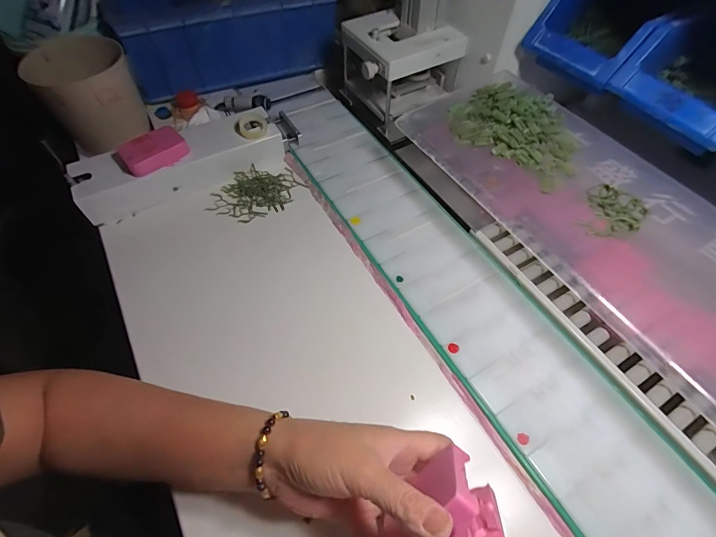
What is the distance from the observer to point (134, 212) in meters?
0.48

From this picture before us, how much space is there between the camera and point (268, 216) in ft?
1.61

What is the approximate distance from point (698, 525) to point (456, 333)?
0.23 metres

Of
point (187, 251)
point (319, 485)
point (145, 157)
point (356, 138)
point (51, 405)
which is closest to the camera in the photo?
point (319, 485)

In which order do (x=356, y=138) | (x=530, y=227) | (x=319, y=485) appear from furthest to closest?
1. (x=356, y=138)
2. (x=530, y=227)
3. (x=319, y=485)

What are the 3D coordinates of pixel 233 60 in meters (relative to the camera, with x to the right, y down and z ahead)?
(-0.218, -0.366, 0.670)

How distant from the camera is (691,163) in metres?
0.55

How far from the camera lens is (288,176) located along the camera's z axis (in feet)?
1.72

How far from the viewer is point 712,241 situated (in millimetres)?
332

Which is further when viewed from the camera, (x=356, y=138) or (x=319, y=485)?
(x=356, y=138)

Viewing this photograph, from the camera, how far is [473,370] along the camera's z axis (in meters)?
0.37

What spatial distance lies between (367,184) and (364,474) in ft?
1.21

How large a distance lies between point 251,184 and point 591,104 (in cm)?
55.2

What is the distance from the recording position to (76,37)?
50.7 centimetres

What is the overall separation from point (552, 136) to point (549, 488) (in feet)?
1.09

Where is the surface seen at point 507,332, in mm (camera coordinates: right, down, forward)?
(153, 65, 389)

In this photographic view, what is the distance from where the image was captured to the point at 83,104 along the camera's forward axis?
49.9 cm

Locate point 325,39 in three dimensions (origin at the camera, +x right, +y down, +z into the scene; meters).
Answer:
(-0.059, -0.415, 0.692)

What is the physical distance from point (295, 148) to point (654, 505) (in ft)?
1.78

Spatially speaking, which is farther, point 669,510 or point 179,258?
point 179,258

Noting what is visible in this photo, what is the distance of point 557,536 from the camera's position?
0.981ft

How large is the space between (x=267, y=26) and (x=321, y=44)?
0.373ft

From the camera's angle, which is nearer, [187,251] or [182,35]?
[187,251]
